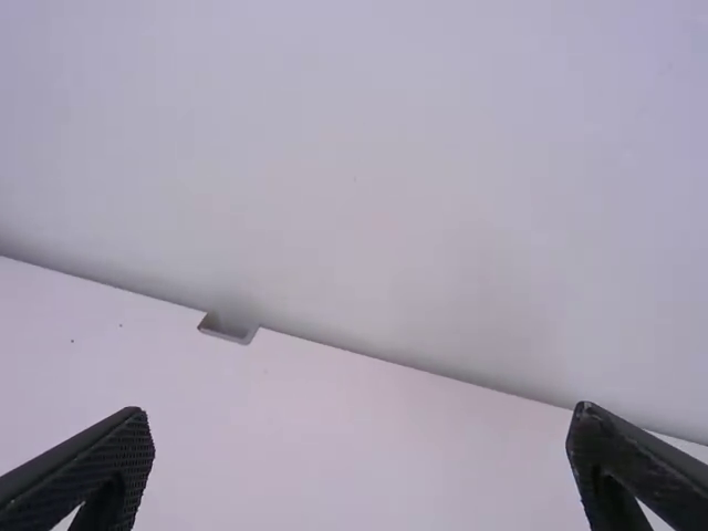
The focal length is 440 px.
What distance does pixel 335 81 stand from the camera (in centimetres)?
36.2

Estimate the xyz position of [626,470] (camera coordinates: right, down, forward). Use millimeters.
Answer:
(47, 35, 74)

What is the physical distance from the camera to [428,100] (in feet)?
1.162

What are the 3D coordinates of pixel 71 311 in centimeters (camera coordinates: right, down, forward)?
(-32.4, 4.7, 49.1)

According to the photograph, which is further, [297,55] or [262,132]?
[262,132]

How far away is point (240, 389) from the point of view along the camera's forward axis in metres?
0.442

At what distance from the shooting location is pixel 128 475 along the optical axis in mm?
86

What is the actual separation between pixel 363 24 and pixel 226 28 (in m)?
0.117

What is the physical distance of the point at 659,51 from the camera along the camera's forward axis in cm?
30.6

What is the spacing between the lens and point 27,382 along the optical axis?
41.3 centimetres

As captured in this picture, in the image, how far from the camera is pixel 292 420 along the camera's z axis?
42.2cm

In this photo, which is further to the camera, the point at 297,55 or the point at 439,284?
the point at 439,284

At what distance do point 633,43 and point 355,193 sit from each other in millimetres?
242

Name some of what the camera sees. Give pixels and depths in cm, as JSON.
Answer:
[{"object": "white back wall", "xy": [387, 199], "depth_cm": 41.0}]

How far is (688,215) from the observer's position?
1.176 feet

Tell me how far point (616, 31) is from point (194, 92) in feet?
1.130

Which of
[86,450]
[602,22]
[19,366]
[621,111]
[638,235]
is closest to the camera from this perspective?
[86,450]

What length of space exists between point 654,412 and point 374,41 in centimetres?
48.2
